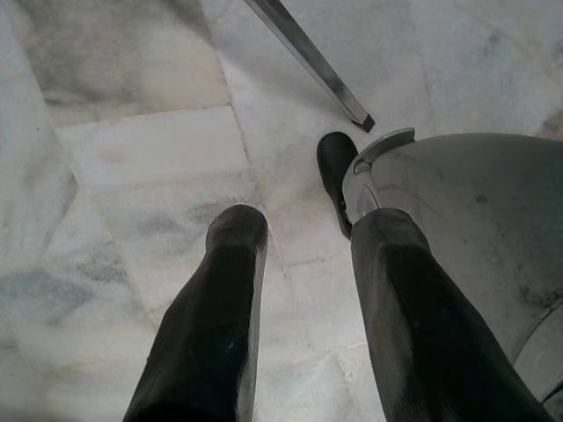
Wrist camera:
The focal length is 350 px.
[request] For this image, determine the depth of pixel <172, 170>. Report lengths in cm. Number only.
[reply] 56.4
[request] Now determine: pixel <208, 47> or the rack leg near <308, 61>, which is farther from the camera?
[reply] pixel <208, 47>
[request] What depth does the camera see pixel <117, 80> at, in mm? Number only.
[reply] 535
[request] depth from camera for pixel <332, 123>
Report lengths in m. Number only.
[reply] 0.550
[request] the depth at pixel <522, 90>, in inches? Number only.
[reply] 21.5
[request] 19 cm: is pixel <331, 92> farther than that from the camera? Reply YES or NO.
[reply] YES
